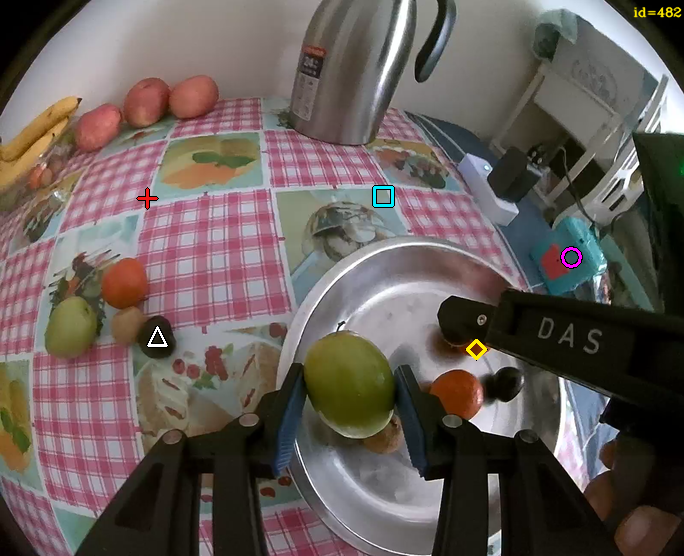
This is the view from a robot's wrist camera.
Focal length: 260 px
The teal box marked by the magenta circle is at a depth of twenty-three centimetres.
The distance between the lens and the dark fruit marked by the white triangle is thirteen centimetres.
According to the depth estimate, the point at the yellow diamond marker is seventeen centimetres from the camera.
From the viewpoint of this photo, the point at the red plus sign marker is nineteen centimetres away.
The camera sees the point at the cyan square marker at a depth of twenty-six centimetres.
